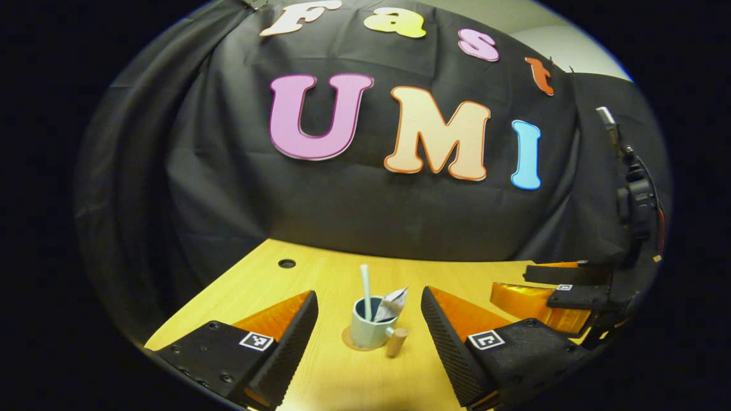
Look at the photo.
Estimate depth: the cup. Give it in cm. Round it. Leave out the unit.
25
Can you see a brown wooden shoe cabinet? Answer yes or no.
No.
